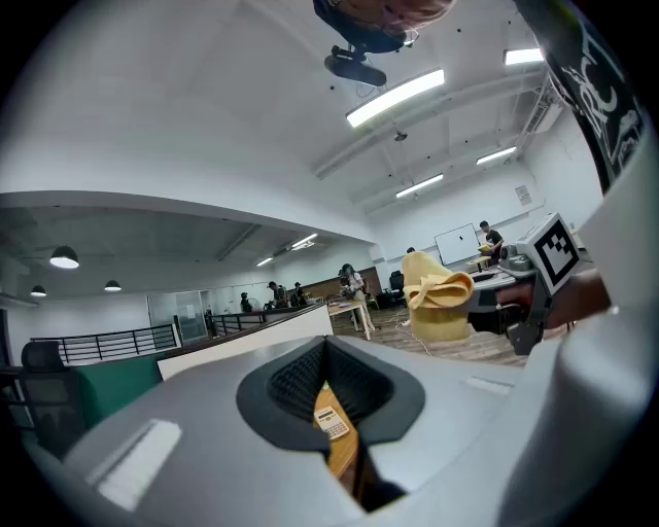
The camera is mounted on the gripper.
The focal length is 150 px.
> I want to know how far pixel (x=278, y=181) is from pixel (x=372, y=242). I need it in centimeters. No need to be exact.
About 340 cm
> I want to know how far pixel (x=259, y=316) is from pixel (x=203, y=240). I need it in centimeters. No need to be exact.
About 257 cm
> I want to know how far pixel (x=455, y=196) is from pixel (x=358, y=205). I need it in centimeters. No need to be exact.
About 311 cm
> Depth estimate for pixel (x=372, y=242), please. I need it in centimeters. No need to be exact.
About 468 cm
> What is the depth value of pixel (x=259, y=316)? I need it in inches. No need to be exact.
About 117 in
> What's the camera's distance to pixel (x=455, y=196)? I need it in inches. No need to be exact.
About 150 in
